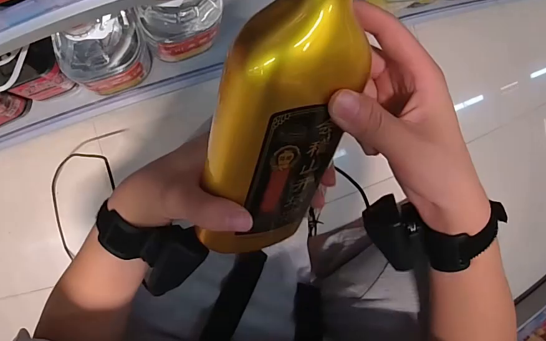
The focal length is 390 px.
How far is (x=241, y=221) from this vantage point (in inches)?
9.02

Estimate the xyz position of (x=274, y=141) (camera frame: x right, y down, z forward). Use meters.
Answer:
(0.001, -0.015, 0.204)

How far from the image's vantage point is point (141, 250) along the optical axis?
313mm

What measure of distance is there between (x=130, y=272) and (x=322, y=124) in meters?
0.235

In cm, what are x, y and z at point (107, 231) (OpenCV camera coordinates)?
(-13.5, 5.3, 29.5)

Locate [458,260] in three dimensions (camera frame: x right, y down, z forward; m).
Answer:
(0.141, 0.069, 0.260)

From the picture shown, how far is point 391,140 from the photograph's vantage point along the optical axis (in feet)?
0.669

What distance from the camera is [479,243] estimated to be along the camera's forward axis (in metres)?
0.251

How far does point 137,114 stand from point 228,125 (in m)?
0.621

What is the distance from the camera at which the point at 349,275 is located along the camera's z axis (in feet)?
1.446

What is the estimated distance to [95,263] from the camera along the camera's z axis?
0.315 metres

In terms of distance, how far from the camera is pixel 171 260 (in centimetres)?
30.5

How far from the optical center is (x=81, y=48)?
0.553 meters

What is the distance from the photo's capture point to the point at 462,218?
24.0 cm
